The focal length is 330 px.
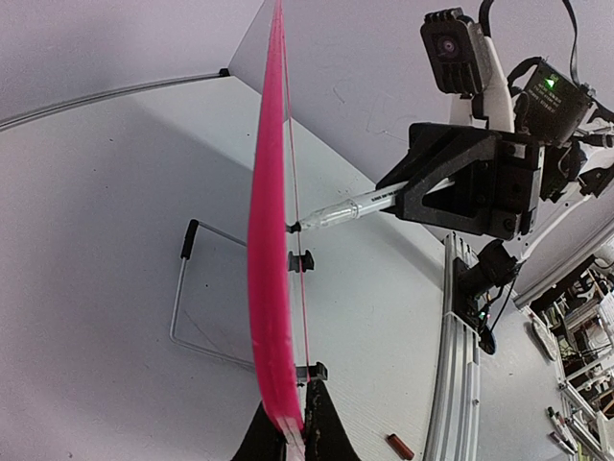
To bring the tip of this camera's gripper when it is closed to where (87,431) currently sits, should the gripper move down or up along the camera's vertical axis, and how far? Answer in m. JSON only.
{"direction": "down", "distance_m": 0.114}

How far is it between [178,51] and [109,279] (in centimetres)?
53.9

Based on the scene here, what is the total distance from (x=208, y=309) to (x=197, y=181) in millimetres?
205

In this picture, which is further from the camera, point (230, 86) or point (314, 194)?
point (230, 86)

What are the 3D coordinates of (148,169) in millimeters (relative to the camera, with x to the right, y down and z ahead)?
(-211, -77, 420)

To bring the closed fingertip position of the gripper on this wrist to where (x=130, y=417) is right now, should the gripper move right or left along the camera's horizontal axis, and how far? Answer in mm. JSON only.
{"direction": "left", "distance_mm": 141}

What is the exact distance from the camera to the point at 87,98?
0.456m

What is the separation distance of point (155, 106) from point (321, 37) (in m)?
0.437

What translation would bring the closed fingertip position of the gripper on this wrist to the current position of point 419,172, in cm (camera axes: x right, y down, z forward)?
(6.4, -8.0, 7.1)

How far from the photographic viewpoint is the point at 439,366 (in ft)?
1.514

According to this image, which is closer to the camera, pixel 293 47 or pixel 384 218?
pixel 384 218

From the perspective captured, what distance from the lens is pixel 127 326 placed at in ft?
0.885

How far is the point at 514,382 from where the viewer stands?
1.738 ft

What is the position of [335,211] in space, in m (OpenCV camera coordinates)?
(0.016, -0.006, 0.144)

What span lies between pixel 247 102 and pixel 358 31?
317 millimetres

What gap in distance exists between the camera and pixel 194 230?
39.3 cm

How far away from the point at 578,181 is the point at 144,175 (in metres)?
0.523

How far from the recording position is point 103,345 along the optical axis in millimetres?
244

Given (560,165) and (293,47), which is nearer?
(560,165)

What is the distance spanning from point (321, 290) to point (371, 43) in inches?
22.81

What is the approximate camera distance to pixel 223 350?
309 mm

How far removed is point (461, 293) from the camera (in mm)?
623

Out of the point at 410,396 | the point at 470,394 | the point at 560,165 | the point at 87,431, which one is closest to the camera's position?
the point at 87,431

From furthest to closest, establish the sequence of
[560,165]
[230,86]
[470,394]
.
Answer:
[230,86], [470,394], [560,165]

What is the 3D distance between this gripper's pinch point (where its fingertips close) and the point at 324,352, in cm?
29.8

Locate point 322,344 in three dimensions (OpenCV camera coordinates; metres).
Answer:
(0.029, 0.146, 0.381)

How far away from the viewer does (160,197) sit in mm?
398
